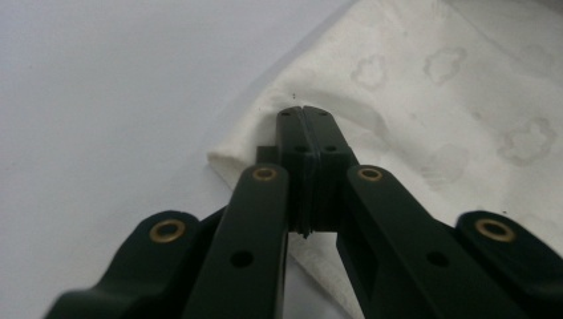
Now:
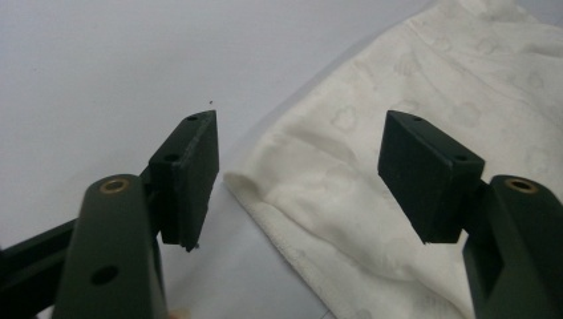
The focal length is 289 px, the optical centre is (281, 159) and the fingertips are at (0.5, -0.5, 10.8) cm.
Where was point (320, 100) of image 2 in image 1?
[335, 47]
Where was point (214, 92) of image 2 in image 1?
[196, 48]
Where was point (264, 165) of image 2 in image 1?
[260, 140]
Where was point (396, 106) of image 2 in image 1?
[435, 56]
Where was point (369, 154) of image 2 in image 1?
[404, 120]
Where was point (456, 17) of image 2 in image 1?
out of view
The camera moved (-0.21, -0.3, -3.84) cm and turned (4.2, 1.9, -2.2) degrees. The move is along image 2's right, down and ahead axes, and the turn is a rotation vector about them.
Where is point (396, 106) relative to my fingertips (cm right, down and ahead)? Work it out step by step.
In image 1: (435, 56)
Lens distortion: small
Without the rotation = (435, 56) rotated by (-4.2, -1.9, 2.2) degrees = (423, 86)
Disparity in x = 423 − 396 = 27 px
Pixels from centre = 423 − 281 = 142 px
Depth = (focal length × move right − pixels from centre × move ahead) ÷ disparity = (289 × (-0.21) − 142 × (-3.84)) ÷ 27 = (-60.69 − (-545.28)) ÷ 27 = 484.59 ÷ 27 = 17.9 cm
Right of the camera = (x − centre x) × depth ÷ focal length = (396 − 281) × 17.9 ÷ 289 = 7.1 cm
Down from the camera = (y − centre y) × depth ÷ focal length = (106 − 159) × 17.9 ÷ 289 = -3.3 cm
From the fingertips = (right, down, depth) − fingertips = (7.1, -3.3, 17.9) − (0.5, -0.5, 10.8) = (6.6, -2.8, 7.1) cm
If I closed now, would that point be between the fingertips? no
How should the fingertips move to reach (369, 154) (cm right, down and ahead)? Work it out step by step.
In image 1: (404, 120)
Lens distortion: small
Without the rotation = (404, 120) rotated by (-4.2, -1.9, 2.2) degrees = (393, 146)
Disparity in x = 393 − 369 = 24 px
Pixels from centre = 393 − 281 = 112 px
Depth = (focal length × move right − pixels from centre × move ahead) ÷ disparity = (289 × (-0.21) − 112 × (-3.84)) ÷ 24 = (-60.69 − (-430.08)) ÷ 24 = 369.39 ÷ 24 = 15.4 cm
Right of the camera = (x − centre x) × depth ÷ focal length = (369 − 281) × 15.4 ÷ 289 = 4.7 cm
Down from the camera = (y − centre y) × depth ÷ focal length = (154 − 159) × 15.4 ÷ 289 = -0.3 cm
From the fingertips = (right, down, depth) − fingertips = (4.7, -0.3, 15.4) − (0.5, -0.5, 10.8) = (4.2, 0.2, 4.6) cm
If I closed now, would that point be between the fingertips? no
